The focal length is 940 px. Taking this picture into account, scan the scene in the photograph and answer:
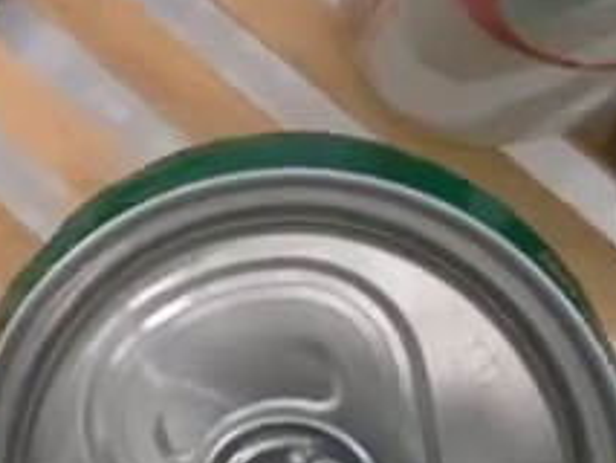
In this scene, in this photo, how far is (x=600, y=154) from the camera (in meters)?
0.21

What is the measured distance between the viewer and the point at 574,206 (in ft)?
0.71

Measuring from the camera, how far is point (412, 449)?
0.08m

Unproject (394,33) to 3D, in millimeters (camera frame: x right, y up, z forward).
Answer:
(15, 35, 174)

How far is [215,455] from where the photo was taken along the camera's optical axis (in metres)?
0.08

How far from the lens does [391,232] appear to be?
0.274 feet

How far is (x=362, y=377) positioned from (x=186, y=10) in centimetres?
31.0

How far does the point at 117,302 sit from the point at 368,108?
0.14m

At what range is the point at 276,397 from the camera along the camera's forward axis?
0.266 feet

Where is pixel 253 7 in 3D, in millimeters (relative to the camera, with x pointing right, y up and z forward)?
(-13, 49, 208)

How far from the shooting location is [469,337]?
0.08 metres

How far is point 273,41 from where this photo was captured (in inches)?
8.18

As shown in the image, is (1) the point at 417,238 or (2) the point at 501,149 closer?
(1) the point at 417,238

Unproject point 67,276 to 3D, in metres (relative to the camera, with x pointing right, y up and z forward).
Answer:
(-0.021, -0.004, 0.080)

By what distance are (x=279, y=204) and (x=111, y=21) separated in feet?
0.45

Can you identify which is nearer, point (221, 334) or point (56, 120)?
point (221, 334)

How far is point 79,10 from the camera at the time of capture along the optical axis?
206 millimetres

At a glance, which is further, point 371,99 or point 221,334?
point 371,99

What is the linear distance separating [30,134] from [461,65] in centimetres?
9.5

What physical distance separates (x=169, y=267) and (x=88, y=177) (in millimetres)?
127
